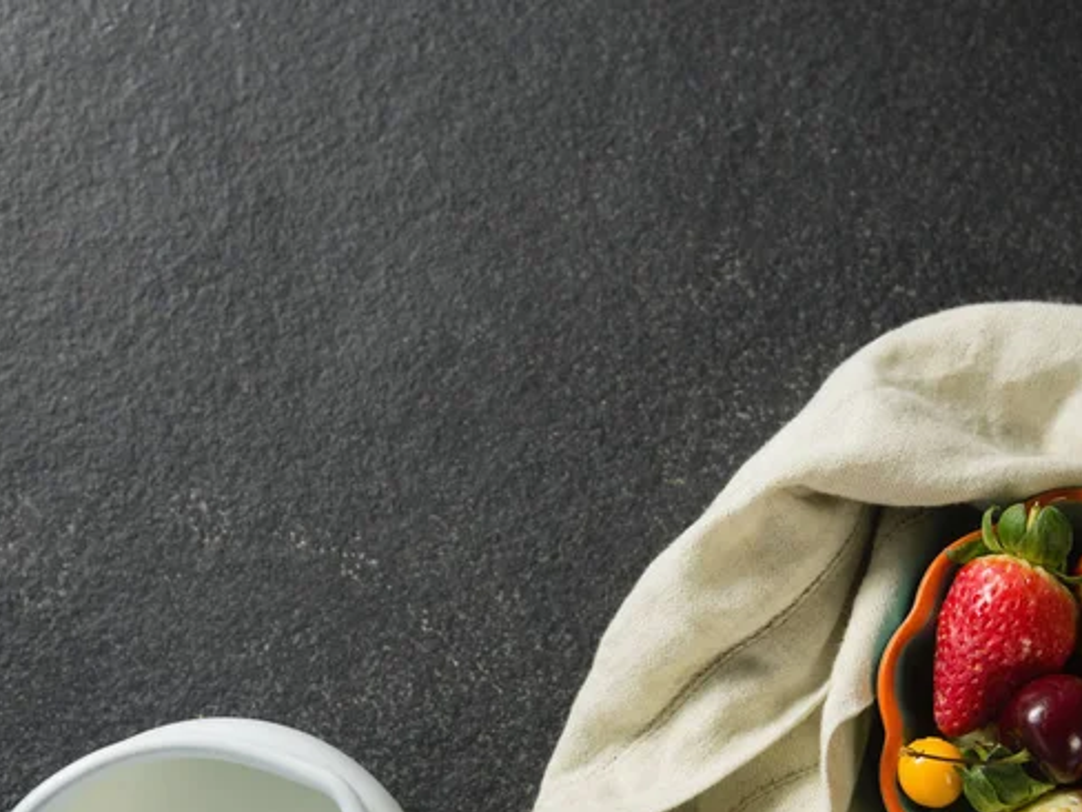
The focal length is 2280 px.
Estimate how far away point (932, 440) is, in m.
0.520
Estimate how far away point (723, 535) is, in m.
0.535
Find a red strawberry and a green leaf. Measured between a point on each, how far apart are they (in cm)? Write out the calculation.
Red strawberry: pixel (1003, 617), depth ~ 46.7 cm
Green leaf: pixel (1001, 788), depth ~ 46.7 cm
Offset in the image plane ~ 3.5 cm
Depth offset = 46.7 - 46.7 = 0.0 cm
Distance = sqrt(offset in the image plane**2 + depth offset**2) = sqrt(3.5**2 + 0.0**2) = 3.5 cm
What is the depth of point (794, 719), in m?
0.532
